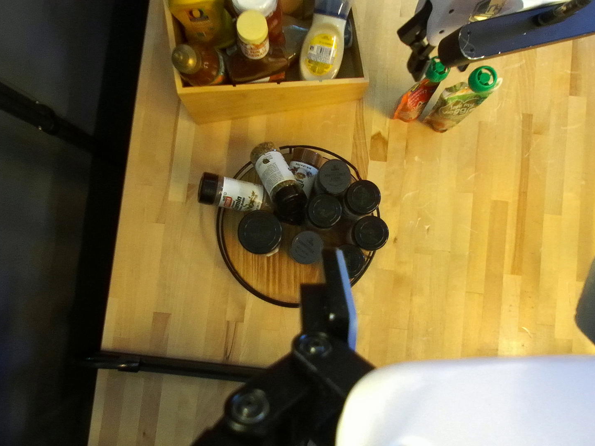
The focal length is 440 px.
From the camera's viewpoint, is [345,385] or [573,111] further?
[573,111]

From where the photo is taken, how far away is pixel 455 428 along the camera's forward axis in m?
0.068

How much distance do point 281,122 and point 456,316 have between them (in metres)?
0.410

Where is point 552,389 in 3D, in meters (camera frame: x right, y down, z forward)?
(0.043, 0.028, 0.075)

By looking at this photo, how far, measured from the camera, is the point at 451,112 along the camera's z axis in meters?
0.625

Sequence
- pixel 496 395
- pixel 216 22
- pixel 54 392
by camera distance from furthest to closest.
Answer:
pixel 54 392, pixel 216 22, pixel 496 395

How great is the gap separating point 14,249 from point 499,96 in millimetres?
803

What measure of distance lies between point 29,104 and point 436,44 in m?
0.604

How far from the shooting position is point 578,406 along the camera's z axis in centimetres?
7.1

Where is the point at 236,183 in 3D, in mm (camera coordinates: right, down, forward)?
(-86, -56, 606)

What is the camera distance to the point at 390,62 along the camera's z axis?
0.712m

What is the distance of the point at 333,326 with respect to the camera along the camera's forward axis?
0.110 meters

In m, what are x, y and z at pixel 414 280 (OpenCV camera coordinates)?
(0.182, 0.089, 0.679)

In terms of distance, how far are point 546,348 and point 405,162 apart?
35.9 centimetres

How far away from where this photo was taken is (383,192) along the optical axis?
691 millimetres

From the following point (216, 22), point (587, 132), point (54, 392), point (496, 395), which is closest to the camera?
point (496, 395)

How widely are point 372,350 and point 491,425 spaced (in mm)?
626

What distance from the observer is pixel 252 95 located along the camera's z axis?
0.616 meters

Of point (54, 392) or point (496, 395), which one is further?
point (54, 392)

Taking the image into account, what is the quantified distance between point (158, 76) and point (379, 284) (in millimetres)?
486

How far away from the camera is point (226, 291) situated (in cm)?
67.1

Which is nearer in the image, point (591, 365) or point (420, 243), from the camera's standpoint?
point (591, 365)

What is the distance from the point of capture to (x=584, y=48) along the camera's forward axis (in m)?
0.722
